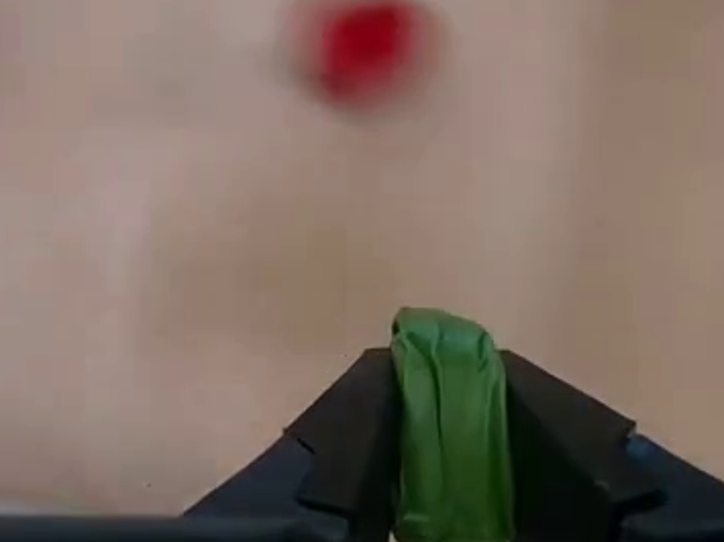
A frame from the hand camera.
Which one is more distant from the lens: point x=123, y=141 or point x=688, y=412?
point x=688, y=412
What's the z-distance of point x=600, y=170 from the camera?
21.0 cm
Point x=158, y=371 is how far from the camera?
19.8 cm
